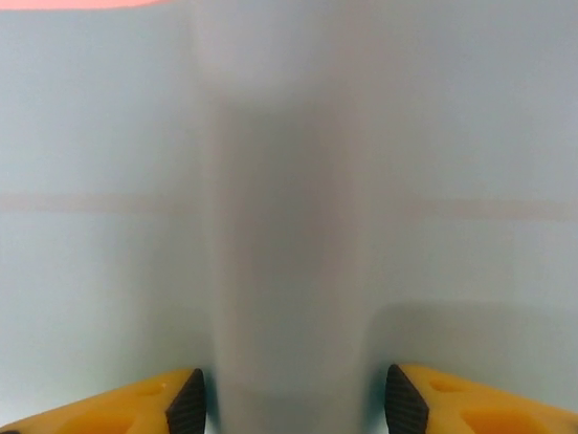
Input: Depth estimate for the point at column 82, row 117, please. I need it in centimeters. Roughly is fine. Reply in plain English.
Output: Measured from the camera, the point at column 82, row 117 is 9 cm away.
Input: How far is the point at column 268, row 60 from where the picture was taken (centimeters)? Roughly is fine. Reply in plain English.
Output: In camera coordinates, the point at column 268, row 60 has a depth of 8 cm.
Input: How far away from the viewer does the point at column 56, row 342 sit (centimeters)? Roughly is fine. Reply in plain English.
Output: The z-distance from the camera to the point at column 56, row 342 is 9 cm.
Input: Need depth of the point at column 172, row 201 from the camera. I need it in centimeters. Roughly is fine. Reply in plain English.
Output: The point at column 172, row 201 is at a depth of 9 cm.
